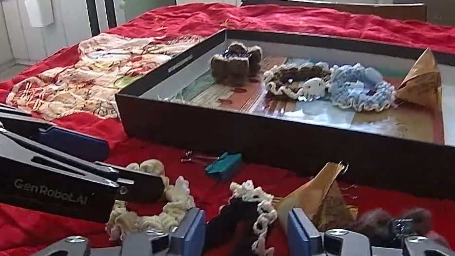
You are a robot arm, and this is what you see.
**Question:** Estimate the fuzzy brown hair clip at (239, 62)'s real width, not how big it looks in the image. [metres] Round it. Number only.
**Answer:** 0.06

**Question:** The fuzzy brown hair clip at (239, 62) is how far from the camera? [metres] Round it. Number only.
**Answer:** 0.37

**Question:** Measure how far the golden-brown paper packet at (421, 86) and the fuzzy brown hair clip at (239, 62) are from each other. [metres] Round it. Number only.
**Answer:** 0.18

